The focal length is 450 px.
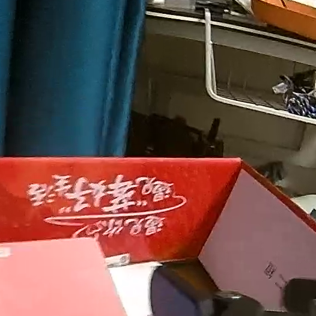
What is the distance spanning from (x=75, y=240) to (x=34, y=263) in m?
0.05

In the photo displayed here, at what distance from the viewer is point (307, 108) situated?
64.9cm

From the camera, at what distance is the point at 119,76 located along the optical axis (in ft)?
1.89

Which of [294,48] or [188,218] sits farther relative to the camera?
[294,48]

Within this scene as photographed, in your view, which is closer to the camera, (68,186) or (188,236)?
(68,186)

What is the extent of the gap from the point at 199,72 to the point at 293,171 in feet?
1.29

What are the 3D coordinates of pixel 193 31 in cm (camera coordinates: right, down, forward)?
(5.5, -17.5, 61.8)

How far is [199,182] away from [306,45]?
310mm

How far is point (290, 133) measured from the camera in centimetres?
121.7

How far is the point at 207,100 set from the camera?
1.18 metres

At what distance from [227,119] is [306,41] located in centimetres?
60.2

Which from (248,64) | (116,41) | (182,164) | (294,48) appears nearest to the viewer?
(182,164)

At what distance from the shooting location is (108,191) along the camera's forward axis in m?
0.40

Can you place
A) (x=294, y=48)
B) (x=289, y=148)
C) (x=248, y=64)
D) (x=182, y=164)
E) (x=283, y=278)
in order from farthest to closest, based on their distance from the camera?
1. (x=289, y=148)
2. (x=248, y=64)
3. (x=294, y=48)
4. (x=182, y=164)
5. (x=283, y=278)

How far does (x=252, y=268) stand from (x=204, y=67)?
2.721 ft

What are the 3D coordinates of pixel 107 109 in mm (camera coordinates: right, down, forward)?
(-62, -60, 552)

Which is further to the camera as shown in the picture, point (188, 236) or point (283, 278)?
point (188, 236)

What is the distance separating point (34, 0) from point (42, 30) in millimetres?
32

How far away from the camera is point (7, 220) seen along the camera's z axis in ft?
1.21

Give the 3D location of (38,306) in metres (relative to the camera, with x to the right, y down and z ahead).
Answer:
(-0.087, 0.114, 0.321)

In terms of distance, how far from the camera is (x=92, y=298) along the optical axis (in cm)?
34.4

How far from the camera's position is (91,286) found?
0.35 m

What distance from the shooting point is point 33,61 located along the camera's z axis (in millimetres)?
443
